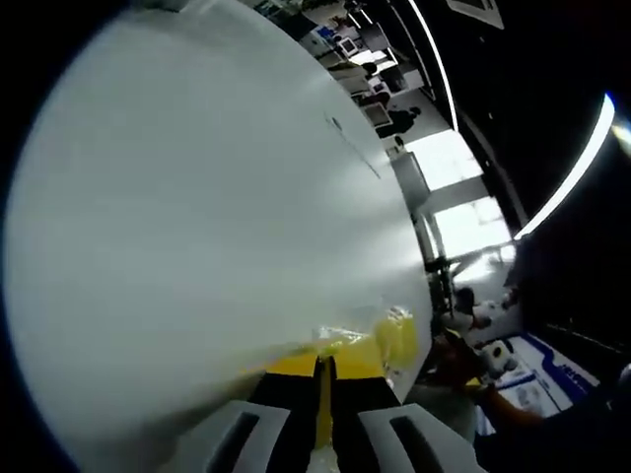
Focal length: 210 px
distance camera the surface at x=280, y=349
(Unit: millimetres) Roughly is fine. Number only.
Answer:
135
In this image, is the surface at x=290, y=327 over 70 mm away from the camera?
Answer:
yes
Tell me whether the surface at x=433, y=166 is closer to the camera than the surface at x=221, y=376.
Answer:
no
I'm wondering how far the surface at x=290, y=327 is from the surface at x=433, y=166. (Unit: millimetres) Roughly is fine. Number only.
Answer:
5490
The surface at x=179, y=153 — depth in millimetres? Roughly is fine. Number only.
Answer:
102
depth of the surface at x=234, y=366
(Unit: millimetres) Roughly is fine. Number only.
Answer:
102
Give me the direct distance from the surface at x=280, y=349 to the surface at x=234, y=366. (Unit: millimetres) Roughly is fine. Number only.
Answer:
39
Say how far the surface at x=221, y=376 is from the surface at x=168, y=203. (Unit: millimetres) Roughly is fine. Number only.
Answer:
104
